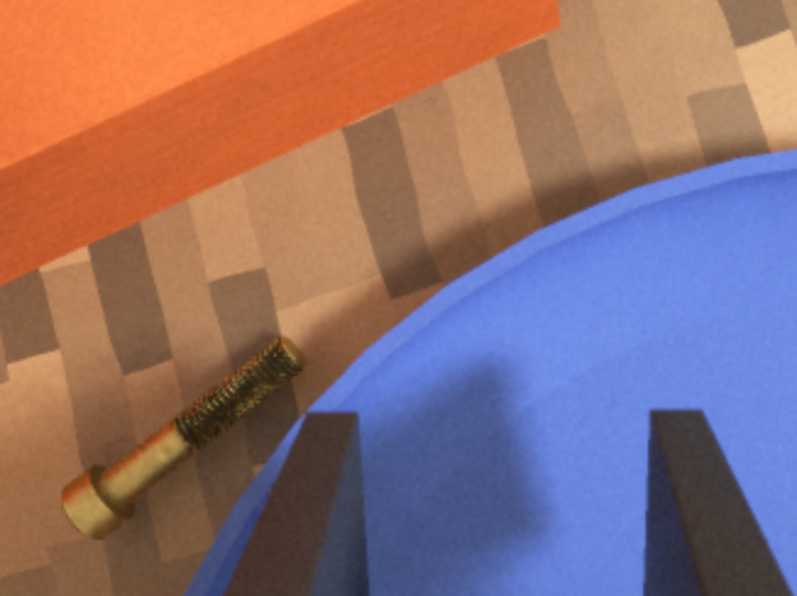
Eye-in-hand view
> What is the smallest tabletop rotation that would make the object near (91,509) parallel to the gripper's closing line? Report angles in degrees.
36°
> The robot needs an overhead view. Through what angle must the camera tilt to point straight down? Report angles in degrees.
11°
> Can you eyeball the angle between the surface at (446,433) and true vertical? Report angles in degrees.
67°
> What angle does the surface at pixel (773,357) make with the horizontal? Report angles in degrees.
0°
